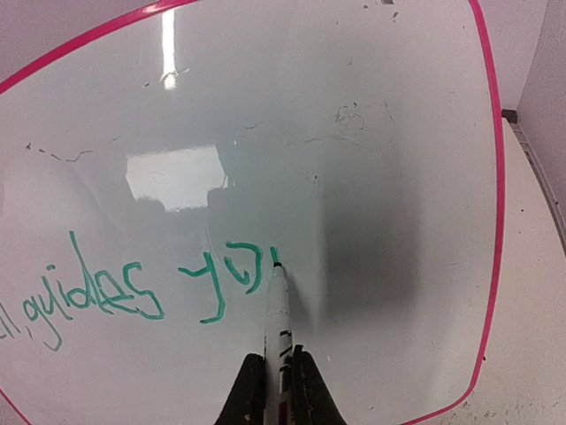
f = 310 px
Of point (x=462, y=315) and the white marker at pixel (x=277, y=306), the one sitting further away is point (x=462, y=315).
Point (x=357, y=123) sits 12 centimetres from the camera.
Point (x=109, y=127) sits 12 centimetres from the camera.
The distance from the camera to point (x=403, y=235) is 13 centimetres.
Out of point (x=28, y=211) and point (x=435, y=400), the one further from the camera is point (x=435, y=400).
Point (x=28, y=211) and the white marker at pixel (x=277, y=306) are 14 centimetres apart.
